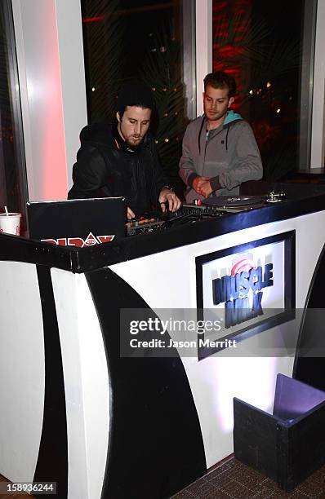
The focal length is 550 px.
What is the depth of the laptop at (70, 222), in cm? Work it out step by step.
Edge pixels: (28, 226), (126, 221)
Actual size ≈ 29.7 cm
Size in the image = √((126 - 28)² + (226 - 221)²) = 98 px
Depth = focal length × actual size / size in the image = 550 × 29.7 / 98 = 166.7 cm
